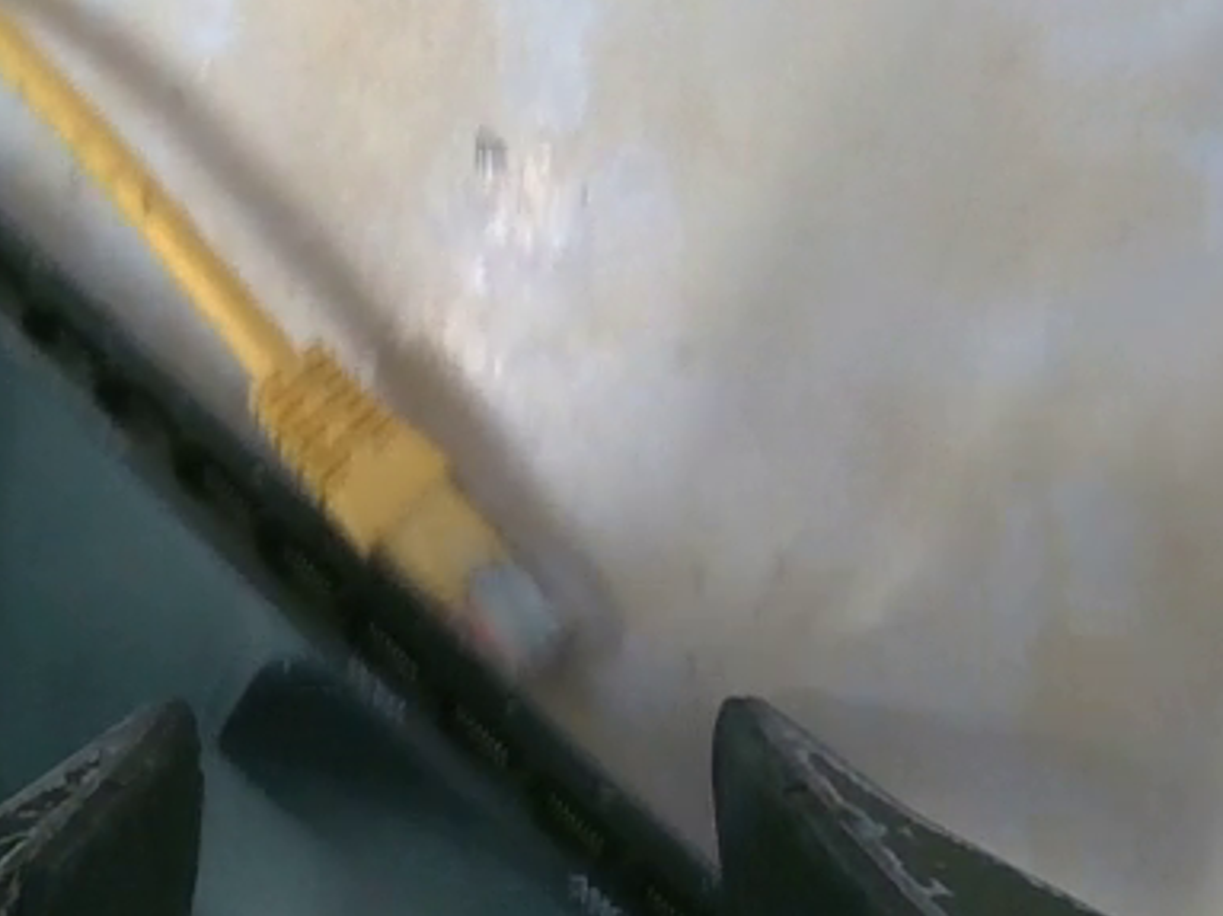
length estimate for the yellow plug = 4 cm
